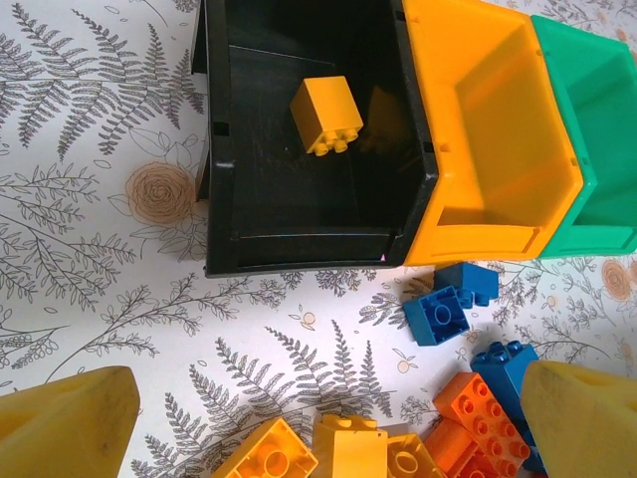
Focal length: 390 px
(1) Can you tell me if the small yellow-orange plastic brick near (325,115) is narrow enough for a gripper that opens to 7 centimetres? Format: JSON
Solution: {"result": true}
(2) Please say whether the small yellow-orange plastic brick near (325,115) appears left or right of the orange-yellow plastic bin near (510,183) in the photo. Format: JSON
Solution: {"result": "left"}
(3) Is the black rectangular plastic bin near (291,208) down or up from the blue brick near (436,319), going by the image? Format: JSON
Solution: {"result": "up"}
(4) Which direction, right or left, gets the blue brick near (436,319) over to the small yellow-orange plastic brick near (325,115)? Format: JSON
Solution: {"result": "left"}
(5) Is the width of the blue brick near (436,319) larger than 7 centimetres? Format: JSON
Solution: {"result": false}
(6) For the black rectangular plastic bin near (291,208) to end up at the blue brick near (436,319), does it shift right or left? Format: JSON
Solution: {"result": "right"}
